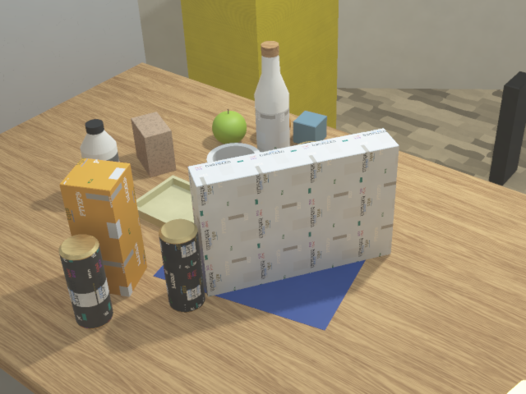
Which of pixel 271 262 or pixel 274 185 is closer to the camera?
pixel 274 185

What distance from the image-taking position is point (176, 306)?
42.53 inches

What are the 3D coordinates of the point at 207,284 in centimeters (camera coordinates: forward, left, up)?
(109.8, 8.0, -12.6)

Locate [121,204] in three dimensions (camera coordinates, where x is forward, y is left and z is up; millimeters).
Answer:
(1050, 195, -11)

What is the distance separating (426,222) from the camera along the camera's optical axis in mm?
1238

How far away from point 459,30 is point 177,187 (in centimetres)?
245.3

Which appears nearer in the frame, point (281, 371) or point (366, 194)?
point (281, 371)

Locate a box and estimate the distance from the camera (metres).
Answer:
[294,209], 1.070 metres

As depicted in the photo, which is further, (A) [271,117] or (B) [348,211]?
(A) [271,117]

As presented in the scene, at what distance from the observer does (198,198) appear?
101.0 cm

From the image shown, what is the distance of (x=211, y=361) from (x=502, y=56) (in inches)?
113.14

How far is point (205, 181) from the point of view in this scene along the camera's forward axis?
1006 mm

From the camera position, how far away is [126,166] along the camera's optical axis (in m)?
1.06

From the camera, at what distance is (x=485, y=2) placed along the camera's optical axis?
335.2 cm

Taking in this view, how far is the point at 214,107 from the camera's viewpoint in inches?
62.29

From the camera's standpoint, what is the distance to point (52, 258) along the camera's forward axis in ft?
3.94

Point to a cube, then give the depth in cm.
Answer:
(310, 127), 141.6 cm

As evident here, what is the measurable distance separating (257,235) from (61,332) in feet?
1.01

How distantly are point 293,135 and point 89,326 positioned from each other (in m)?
0.57
